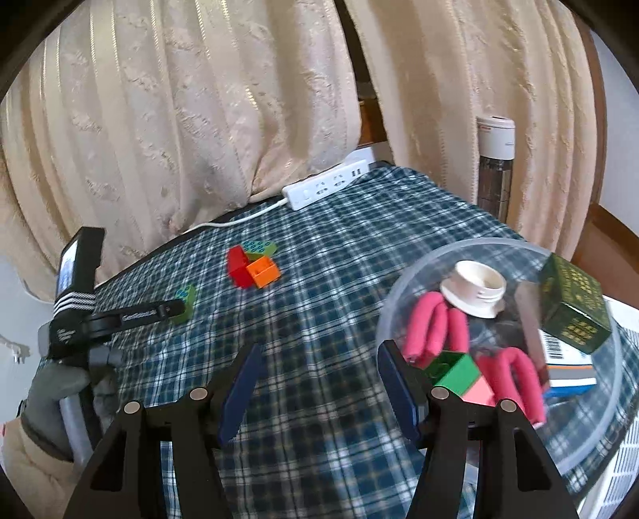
> The spot at pixel (449, 104) vs the spot at pixel (207, 91), which is nearer the lens?
the spot at pixel (207, 91)
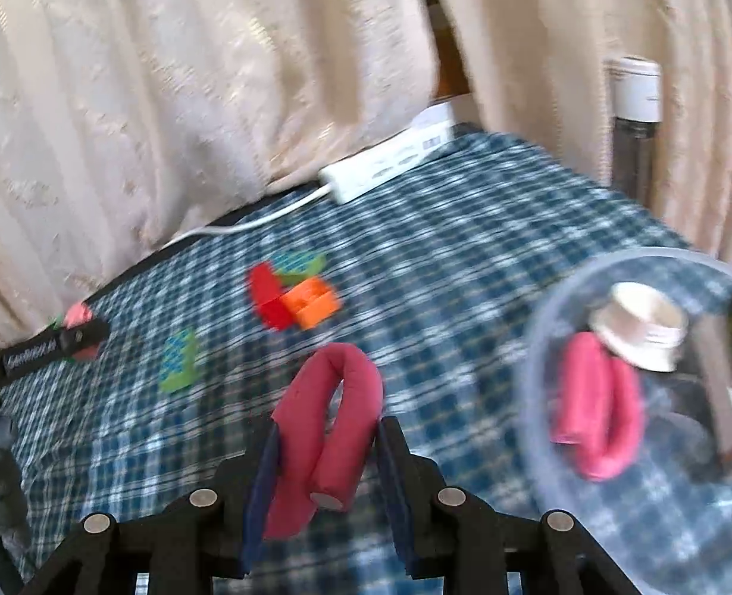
> The spot at pixel (199, 473) vs the spot at pixel (179, 389), which is nearer the lens?
the spot at pixel (199, 473)
